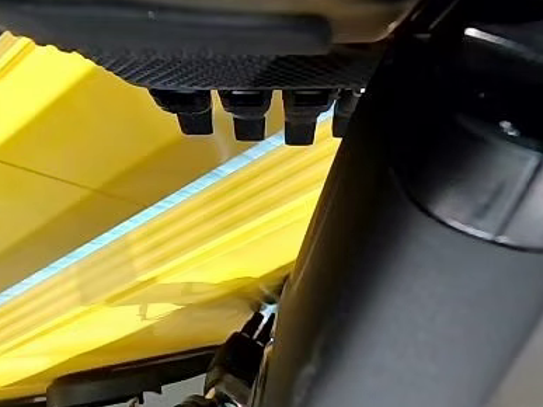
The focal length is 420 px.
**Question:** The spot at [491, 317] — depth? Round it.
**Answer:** About 6 cm.

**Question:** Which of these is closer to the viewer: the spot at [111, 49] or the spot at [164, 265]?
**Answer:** The spot at [111, 49].

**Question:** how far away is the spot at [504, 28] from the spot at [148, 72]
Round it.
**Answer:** About 6 cm.

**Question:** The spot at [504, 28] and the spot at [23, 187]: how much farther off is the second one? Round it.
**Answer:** About 74 cm.

